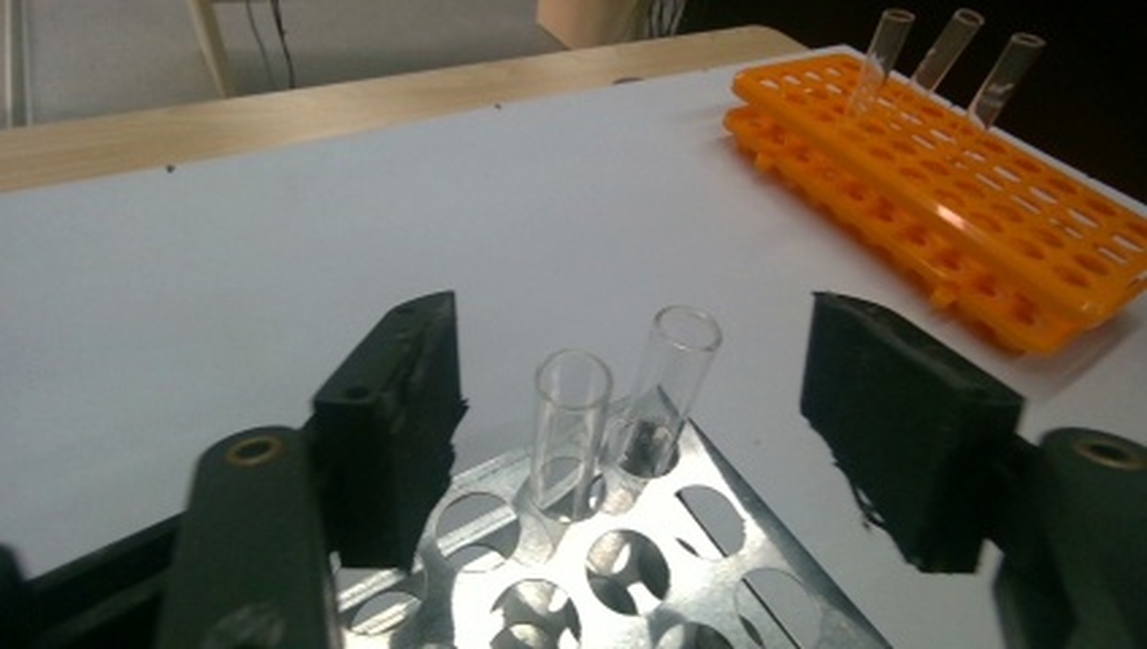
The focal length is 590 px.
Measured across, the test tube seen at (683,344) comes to 1.4 centimeters.
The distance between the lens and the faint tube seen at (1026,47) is 29.4 centimeters.
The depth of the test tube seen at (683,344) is 12.9 centimeters.
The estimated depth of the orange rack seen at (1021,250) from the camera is 29.6 centimeters.
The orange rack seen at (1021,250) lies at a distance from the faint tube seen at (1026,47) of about 10.2 centimeters.
